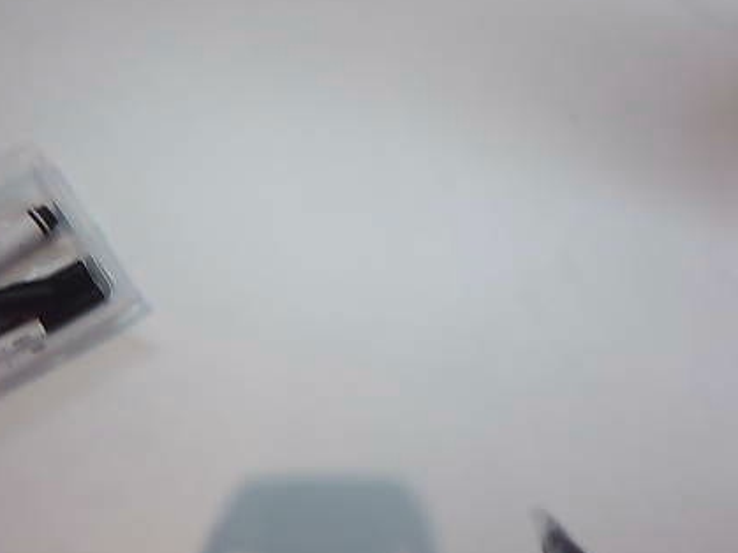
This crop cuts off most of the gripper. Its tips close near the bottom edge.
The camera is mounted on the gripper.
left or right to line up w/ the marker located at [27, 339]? left
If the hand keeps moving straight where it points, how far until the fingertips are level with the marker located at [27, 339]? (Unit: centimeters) 23.4
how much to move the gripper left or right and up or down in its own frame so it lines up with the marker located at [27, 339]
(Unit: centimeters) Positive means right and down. [-13.7, 15.7]
